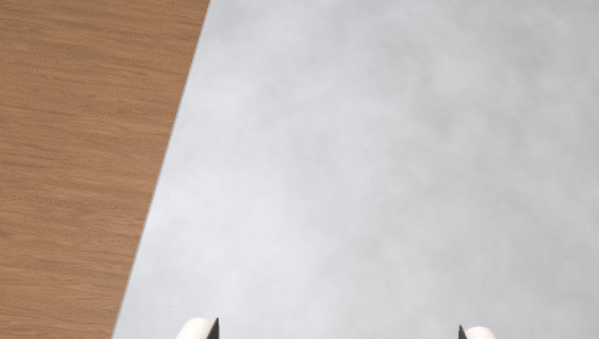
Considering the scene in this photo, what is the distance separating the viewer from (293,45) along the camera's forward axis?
35.4 cm

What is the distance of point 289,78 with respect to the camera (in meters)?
0.34

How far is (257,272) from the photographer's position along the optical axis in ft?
0.97

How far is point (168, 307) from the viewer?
0.944 ft

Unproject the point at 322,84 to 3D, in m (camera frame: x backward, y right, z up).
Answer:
(-0.343, 0.018, 0.066)

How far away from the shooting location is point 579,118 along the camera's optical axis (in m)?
0.34

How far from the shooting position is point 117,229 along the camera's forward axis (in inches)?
41.86

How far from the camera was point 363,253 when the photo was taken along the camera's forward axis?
0.983ft

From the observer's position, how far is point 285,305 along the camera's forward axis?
11.36 inches

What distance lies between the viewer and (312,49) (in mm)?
353
